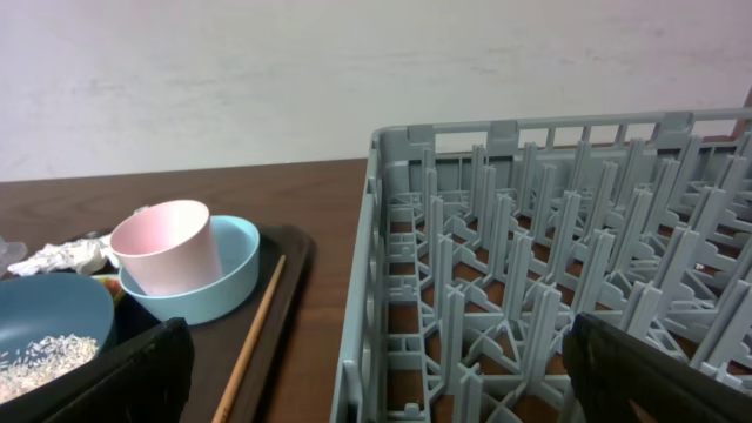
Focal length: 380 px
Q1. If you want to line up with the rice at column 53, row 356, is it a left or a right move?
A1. Left.

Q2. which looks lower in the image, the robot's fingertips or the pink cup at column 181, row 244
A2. The robot's fingertips.

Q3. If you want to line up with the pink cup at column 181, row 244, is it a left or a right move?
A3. Left.

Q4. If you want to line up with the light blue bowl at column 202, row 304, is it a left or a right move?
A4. Left.

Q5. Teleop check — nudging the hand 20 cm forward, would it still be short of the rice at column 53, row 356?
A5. No.

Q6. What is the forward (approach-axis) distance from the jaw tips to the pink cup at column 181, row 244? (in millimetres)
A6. Approximately 172 mm.

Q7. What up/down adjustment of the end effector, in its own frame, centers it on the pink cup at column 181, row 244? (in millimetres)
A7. Down by 69 mm.

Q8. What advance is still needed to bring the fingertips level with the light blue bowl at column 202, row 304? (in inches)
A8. Approximately 6.9 in.

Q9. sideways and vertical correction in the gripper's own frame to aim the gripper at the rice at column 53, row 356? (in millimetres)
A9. Left by 258 mm, then down by 163 mm.

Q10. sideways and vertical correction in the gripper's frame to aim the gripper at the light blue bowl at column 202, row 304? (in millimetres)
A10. Left by 139 mm, then down by 128 mm.

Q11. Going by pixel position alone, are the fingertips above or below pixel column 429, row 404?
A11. Above.

